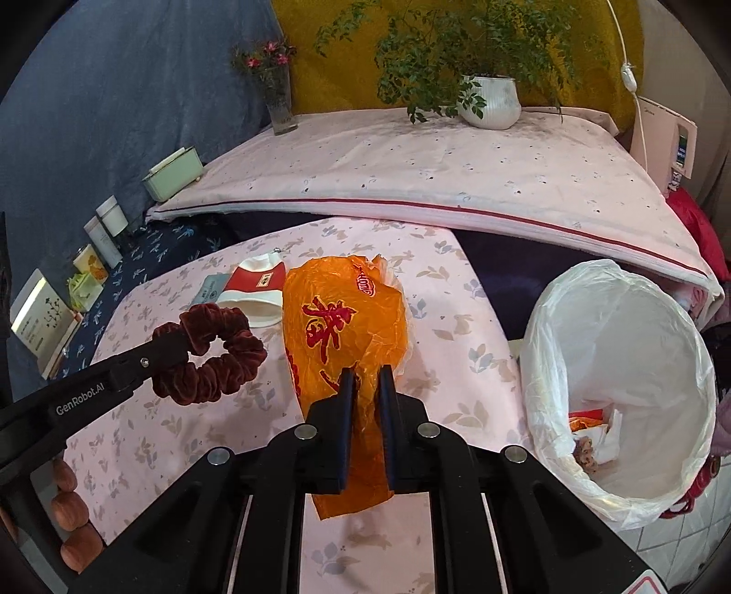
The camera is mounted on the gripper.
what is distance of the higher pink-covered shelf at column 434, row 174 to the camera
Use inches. The depth is 14.8in.
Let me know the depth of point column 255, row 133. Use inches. I'd say 38.8in.
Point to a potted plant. column 489, row 101
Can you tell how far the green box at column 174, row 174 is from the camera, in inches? The depth is 25.4in.
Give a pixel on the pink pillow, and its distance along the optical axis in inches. I can't find the pink pillow in this picture.
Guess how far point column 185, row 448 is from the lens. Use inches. Depth: 8.3in.
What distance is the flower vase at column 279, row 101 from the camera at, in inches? The depth is 32.4in.
